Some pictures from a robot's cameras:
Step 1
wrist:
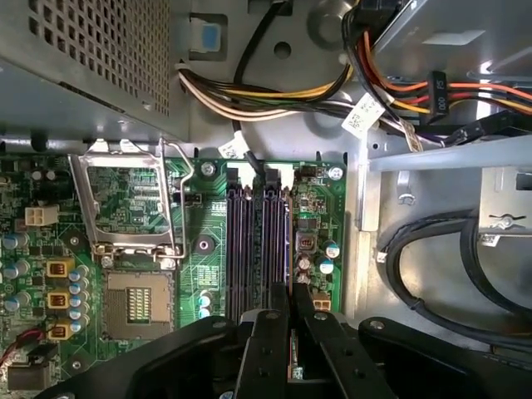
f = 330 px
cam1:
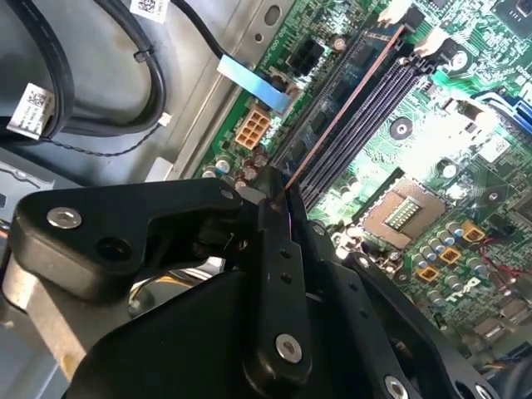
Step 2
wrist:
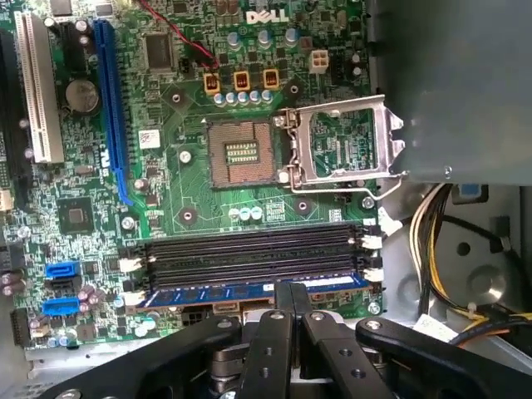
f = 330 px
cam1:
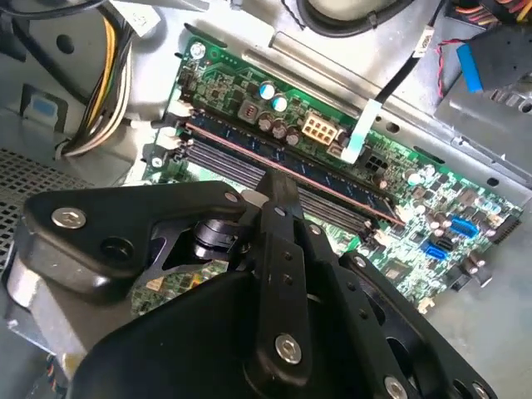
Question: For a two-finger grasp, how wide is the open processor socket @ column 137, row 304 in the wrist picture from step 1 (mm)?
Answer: 40

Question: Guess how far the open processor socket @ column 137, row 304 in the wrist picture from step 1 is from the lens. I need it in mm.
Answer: 191

